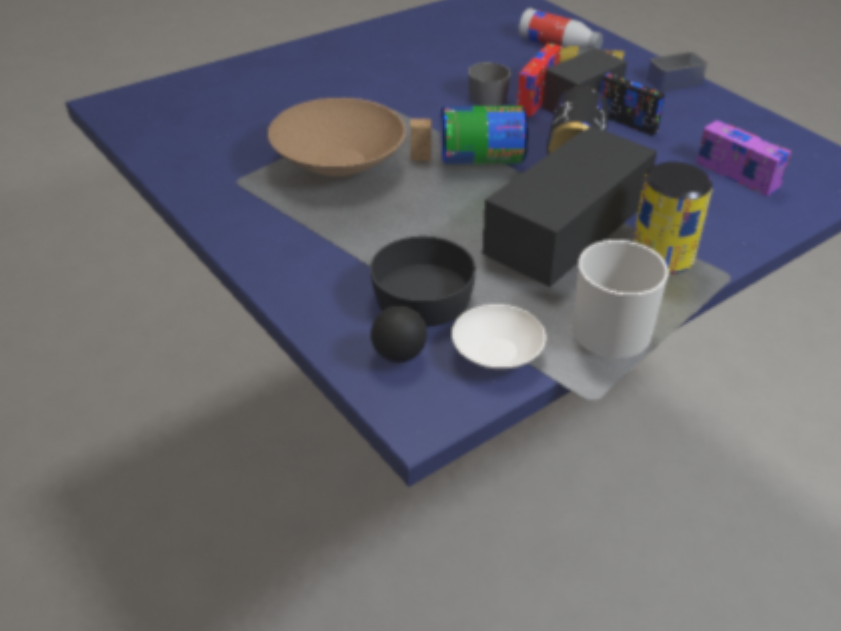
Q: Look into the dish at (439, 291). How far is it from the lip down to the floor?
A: 0.035 m.
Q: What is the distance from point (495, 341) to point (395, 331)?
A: 0.118 m.
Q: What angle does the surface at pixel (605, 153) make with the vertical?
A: 90 deg.
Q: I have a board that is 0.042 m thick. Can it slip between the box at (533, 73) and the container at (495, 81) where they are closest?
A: No.
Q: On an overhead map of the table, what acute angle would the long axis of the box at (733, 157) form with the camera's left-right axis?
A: 47 deg.
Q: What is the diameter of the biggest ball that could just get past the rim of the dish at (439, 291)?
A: 0.109 m.
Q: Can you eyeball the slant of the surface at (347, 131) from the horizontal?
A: 37 deg.
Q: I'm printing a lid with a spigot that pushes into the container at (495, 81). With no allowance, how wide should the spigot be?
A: 0.059 m.
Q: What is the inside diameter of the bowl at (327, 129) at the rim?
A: 0.169 m.
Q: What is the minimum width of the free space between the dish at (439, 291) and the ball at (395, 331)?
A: 0.012 m.
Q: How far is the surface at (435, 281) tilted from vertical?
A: 90 deg.
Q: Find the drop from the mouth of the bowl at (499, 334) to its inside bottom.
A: 0.023 m.
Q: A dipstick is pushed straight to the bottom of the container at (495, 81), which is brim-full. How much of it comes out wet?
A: 0.039 m.
